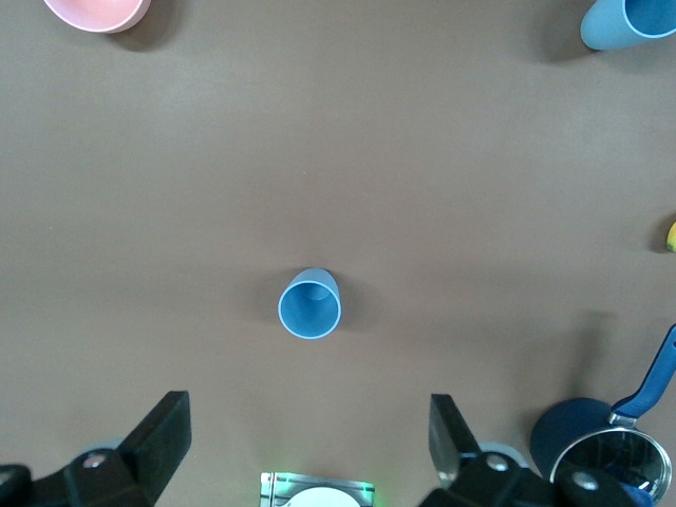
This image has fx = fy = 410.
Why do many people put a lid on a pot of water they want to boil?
A lid traps heat, so the water comes to the boil faster.
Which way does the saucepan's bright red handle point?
The saucepan's handle is actually blue, not red, and it points up and to the right.
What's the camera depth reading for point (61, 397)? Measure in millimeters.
674 mm
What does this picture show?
It shows a plain greyish-brown surface seen from above, with two cups, a pink bowl and a saucepan on it, and black gripper fingers along the bottom edge.
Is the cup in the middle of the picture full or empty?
It is empty.
